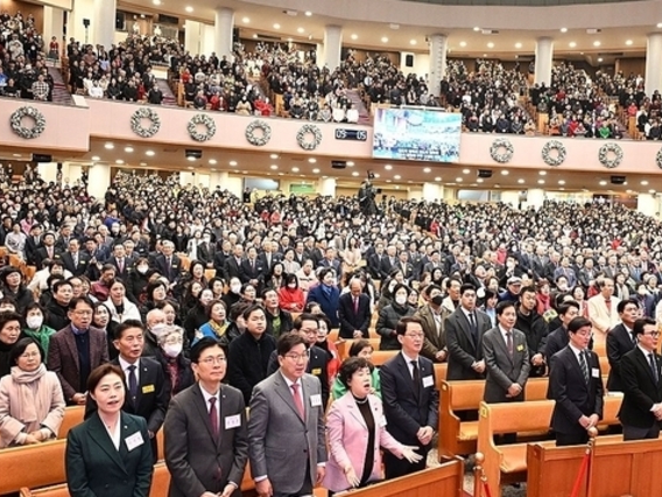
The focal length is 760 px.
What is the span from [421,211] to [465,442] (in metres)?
16.7

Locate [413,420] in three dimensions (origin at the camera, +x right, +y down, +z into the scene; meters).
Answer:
(0.47, 0.99, 4.40)

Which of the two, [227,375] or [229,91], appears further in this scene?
[229,91]

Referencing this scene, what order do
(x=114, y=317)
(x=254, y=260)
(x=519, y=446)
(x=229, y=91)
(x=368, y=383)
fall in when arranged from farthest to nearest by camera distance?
(x=229, y=91), (x=254, y=260), (x=114, y=317), (x=519, y=446), (x=368, y=383)

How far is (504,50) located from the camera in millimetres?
32630

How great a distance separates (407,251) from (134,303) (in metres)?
6.18

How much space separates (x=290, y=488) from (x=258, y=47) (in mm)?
30990

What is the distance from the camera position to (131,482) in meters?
3.35

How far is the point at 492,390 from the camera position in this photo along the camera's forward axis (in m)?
5.61

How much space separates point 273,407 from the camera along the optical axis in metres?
3.73

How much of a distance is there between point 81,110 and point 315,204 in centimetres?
683

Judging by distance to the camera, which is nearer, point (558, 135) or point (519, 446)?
point (519, 446)

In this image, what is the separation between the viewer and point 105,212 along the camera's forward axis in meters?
15.8

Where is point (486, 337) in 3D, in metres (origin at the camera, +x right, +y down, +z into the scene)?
(1.14, 0.65, 5.57)

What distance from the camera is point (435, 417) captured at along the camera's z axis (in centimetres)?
455

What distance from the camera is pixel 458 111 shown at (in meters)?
24.3

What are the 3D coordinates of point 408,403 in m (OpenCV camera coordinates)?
(0.46, 0.91, 4.47)

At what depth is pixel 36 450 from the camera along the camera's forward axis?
400cm

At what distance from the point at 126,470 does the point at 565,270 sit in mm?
9420

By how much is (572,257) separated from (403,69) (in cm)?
2289

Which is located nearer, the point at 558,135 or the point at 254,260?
the point at 254,260

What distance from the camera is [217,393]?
3638mm

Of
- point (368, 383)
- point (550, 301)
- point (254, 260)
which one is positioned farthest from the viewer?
point (254, 260)
